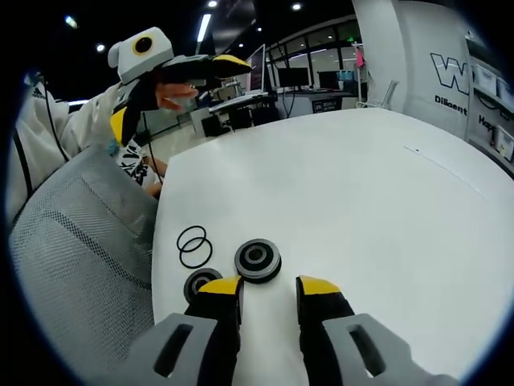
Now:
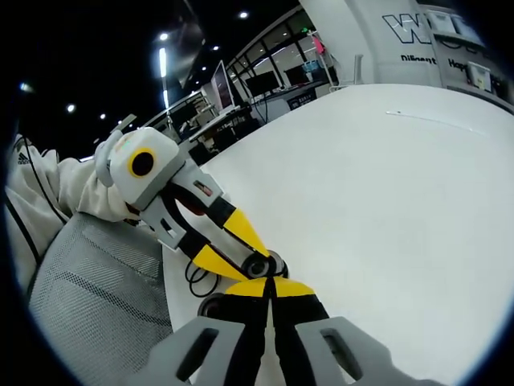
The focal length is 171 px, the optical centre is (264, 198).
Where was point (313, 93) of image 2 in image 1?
[339, 102]
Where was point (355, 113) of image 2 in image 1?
[375, 137]
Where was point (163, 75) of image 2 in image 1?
[199, 40]
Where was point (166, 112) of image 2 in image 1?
hidden
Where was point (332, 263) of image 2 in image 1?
[320, 268]
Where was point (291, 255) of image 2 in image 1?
[285, 250]
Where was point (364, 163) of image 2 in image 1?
[371, 187]
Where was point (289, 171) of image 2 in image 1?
[300, 172]
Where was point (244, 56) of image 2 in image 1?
[283, 45]
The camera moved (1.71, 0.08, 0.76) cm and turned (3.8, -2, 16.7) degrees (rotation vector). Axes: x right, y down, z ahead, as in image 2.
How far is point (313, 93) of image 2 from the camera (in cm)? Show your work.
Same point in image 1: (339, 102)
Lens distortion: too large to triangulate
Depth by eye ≈ 194.0 cm
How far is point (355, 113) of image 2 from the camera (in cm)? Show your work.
Same point in image 1: (375, 137)
Lens distortion: too large to triangulate
Depth by eye ≈ 37.8 cm
